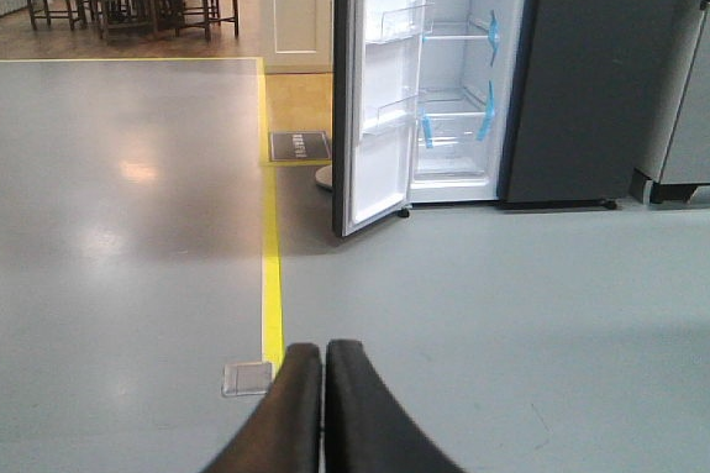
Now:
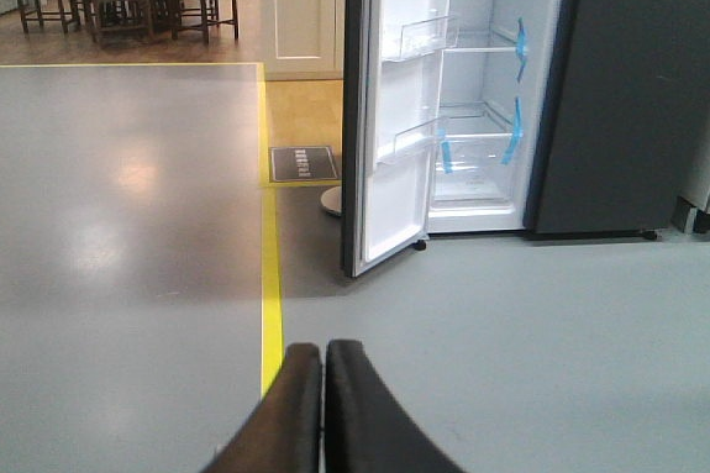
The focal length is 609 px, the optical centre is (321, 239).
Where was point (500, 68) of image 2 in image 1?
[476, 56]
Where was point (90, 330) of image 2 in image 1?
[111, 281]
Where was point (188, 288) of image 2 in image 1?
[196, 248]
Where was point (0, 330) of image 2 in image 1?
[32, 281]
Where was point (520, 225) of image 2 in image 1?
[494, 196]
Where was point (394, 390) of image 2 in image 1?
[376, 326]
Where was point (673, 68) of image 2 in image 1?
[626, 52]
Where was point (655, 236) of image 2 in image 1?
[614, 205]
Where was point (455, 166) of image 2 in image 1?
[434, 141]
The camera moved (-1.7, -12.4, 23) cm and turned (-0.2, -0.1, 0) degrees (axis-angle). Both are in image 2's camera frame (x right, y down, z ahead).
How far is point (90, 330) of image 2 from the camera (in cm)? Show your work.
Match in image 1: (111, 281)
Lens distortion: small
Corrected for the turn = (111, 281) rotated by (0.2, 0.1, 0) degrees = (112, 279)
Shift in y = 279 − 330 = -51 px
Pixels from centre = 279 − 239 = 40 px
Depth = (focal length × move down − pixels from centre × move ahead) ÷ shift = (609 × (-12.4) − 40 × 23) ÷ (-51) = (-7551.6 − 920) ÷ (-51) = -8471.6 ÷ (-51) = 166.1 cm
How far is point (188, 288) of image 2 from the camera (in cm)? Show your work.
Match in image 1: (196, 248)
Lens distortion: small
Corrected for the turn = (196, 248) rotated by (0.2, 0.1, 0) degrees = (197, 246)
Shift in y = 246 − 288 = -42 px
Pixels from centre = 246 − 239 = 7 px
Depth = (focal length × move down − pixels from centre × move ahead) ÷ shift = (609 × (-12.4) − 7 × 23) ÷ (-42) = (-7551.6 − 161) ÷ (-42) = -7712.6 ÷ (-42) = 183.6 cm
